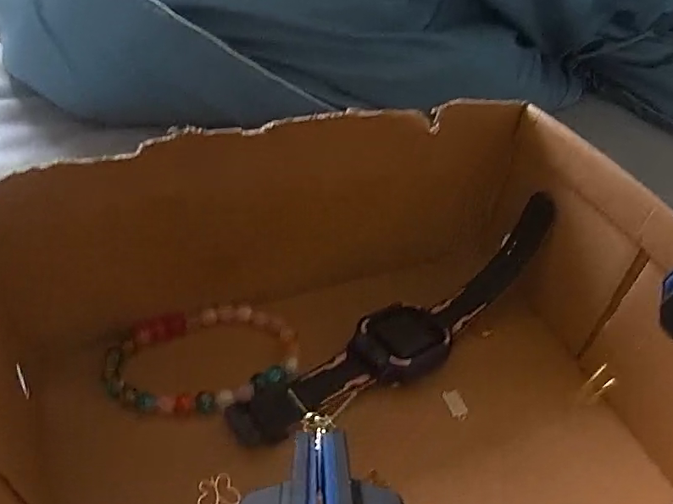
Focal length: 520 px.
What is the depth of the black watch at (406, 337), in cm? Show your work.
Actual size ≈ 4.0 cm
Edge pixels: (386, 308), (431, 372)
Size in pixels = sqrt((431 - 386)^2 + (372 - 308)^2) = 78 px
Depth = focal length * actual size / size in pixels = 520 * 4.0 / 78 = 26.7 cm
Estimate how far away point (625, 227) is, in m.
0.226
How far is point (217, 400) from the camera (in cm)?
24.1
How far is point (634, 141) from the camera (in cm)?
53.8
